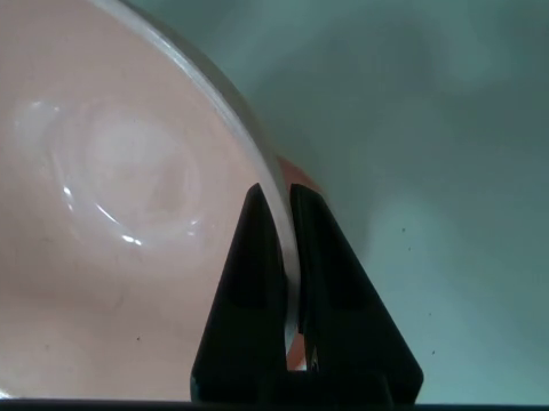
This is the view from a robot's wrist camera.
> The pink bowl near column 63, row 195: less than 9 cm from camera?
No
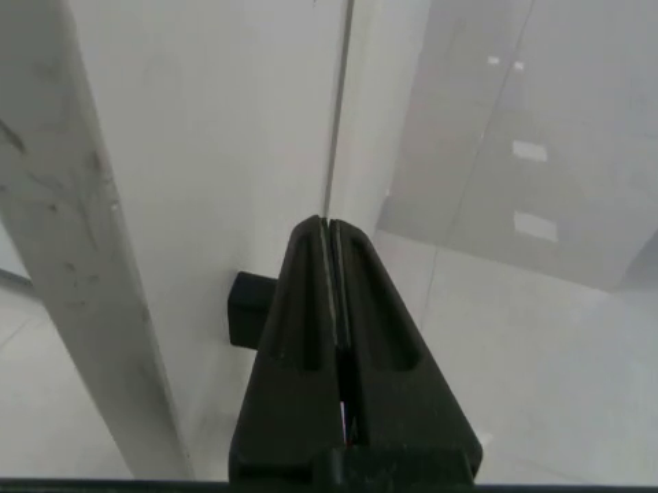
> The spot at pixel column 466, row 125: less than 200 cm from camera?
Yes
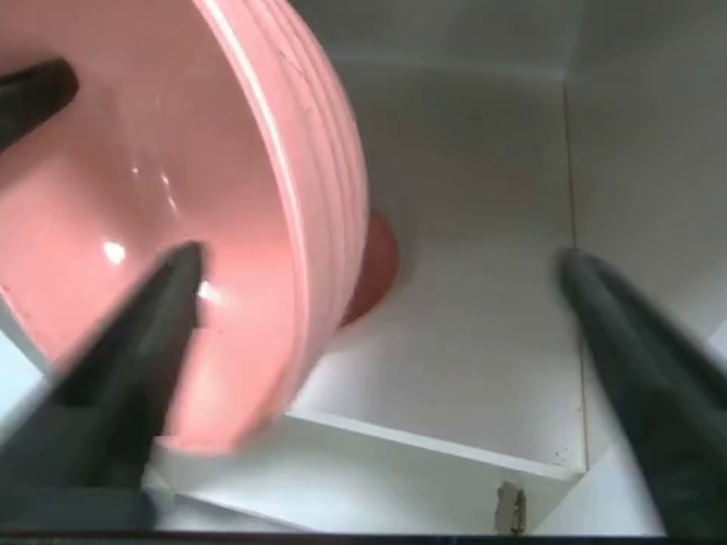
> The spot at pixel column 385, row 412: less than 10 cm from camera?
No
